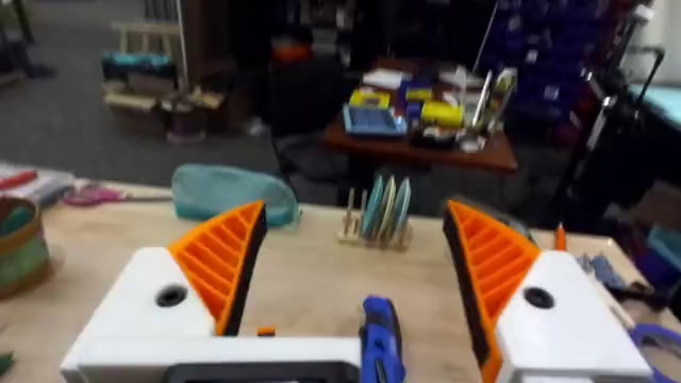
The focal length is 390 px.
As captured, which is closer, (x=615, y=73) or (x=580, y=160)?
(x=615, y=73)

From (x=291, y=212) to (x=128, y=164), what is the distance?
2.60 meters

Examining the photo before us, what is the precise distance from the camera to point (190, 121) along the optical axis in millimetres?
3247

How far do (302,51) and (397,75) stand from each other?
204.1 centimetres

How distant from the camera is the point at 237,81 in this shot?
3383 mm

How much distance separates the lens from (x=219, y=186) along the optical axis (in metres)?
0.72

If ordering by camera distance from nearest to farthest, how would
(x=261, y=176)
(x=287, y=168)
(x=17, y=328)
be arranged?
(x=17, y=328) → (x=261, y=176) → (x=287, y=168)

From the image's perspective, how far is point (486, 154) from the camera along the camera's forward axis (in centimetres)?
140.1

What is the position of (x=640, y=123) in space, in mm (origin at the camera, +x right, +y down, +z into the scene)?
(1311, -272, 1726)

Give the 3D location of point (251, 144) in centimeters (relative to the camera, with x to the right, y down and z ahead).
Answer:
(-79.8, -35.2, 334.3)

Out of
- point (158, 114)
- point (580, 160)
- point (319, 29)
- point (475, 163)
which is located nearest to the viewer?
point (475, 163)

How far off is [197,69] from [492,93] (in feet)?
10.03

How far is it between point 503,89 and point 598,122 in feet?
4.42

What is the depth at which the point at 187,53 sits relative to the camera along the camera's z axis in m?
3.68

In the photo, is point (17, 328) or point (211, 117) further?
point (211, 117)

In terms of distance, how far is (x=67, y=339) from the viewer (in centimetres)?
50.1

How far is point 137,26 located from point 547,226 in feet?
13.02

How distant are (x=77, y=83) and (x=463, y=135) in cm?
466.2

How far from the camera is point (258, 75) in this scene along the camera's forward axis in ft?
11.28

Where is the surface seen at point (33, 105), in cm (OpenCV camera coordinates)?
(-300.4, -76.7, 375.4)

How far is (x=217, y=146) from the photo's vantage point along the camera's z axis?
10.689ft

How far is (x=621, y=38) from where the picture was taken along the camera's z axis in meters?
2.11

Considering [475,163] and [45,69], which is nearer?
[475,163]
